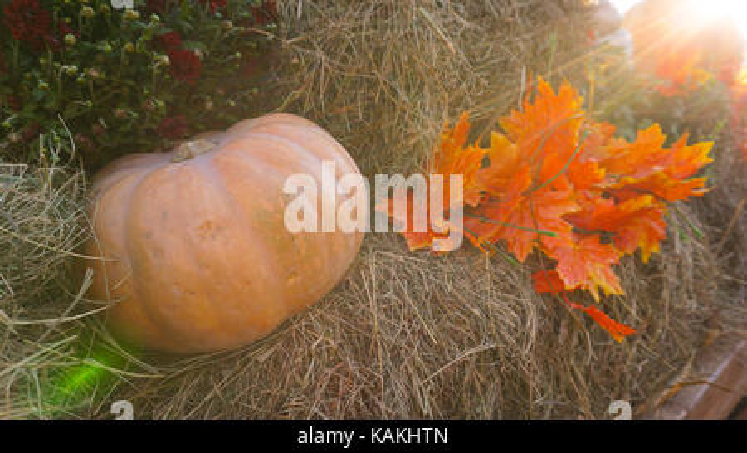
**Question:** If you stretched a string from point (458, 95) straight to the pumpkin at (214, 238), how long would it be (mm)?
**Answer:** 439

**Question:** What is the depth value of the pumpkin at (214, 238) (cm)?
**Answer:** 51.4

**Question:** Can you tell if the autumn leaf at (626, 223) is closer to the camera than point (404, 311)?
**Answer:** no

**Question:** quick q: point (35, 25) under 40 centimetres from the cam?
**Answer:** no

